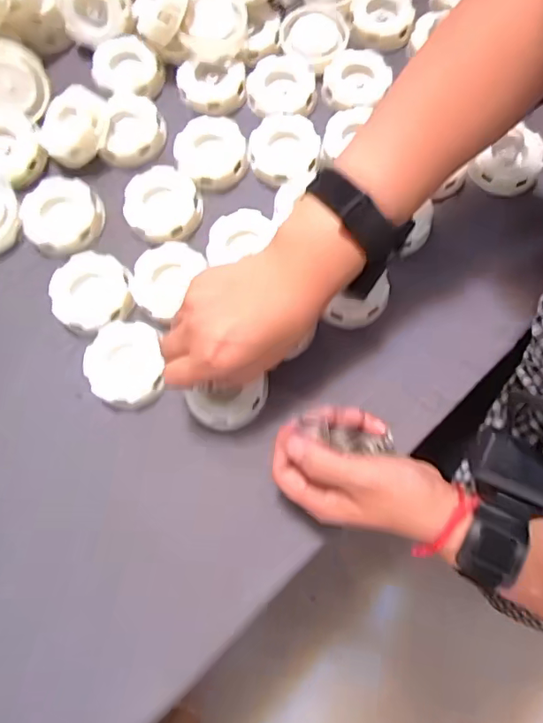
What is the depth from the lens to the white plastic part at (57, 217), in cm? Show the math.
Edge pixels: (20, 216), (105, 216)
True size across the line of sight ≈ 7.2 cm
Apparent size = 105 - 20 = 85 px
Focal length ≈ 510 px
Distance from the camera = focal length · true size / apparent size = 510 · 7.2 / 85 = 43.2 cm
